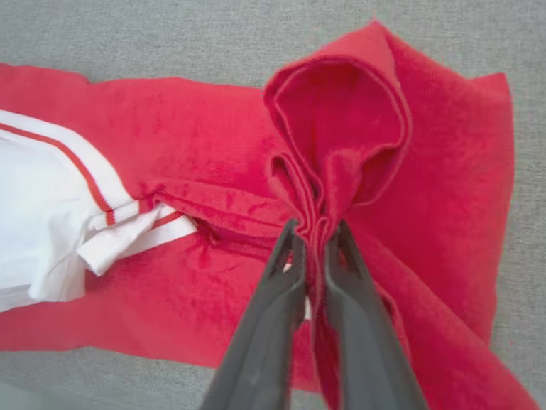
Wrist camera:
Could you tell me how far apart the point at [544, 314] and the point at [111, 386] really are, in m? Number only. 0.213
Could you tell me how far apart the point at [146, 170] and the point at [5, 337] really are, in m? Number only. 0.127
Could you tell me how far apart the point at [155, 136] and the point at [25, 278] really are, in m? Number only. 0.090
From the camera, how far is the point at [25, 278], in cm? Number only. 18.3
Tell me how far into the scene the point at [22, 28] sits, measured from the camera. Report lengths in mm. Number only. 262
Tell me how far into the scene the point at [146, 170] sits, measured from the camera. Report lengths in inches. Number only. 7.2
